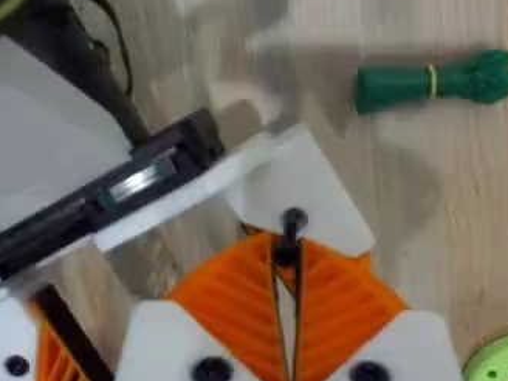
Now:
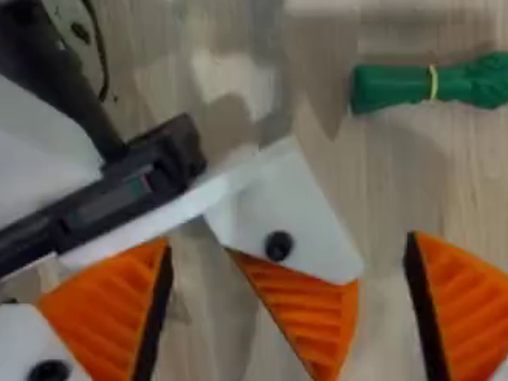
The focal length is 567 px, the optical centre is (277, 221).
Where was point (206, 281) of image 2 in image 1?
hidden
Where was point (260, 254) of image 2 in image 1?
[277, 229]
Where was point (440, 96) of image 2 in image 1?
[440, 92]
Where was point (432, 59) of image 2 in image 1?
[431, 59]
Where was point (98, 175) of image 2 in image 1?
[127, 158]
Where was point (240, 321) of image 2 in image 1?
hidden
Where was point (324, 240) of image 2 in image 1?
[335, 212]
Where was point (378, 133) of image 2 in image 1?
[383, 131]
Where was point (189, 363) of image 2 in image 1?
hidden
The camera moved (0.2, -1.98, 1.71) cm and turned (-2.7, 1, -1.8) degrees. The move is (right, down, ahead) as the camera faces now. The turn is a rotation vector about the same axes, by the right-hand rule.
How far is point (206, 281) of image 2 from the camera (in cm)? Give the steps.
Match in image 1: hidden, so can't triangulate
Estimated depth ≈ 39.8 cm
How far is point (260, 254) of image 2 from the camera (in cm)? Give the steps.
Match in image 1: (277, 229)
Lens distortion: small
Corrected for the turn = (277, 229) rotated by (2.7, -1, 1.8) degrees = (267, 202)
Shift in y = 202 − 254 = -52 px
Pixels from centre = 202 − 221 = -19 px
Depth = (focal length × move down − pixels from centre × move ahead) ÷ shift = (567 × (-1.98) − (-19) × 1.71) ÷ (-52) = (-1122.66 − (-32.49)) ÷ (-52) = -1090.17 ÷ (-52) = 21.0 cm
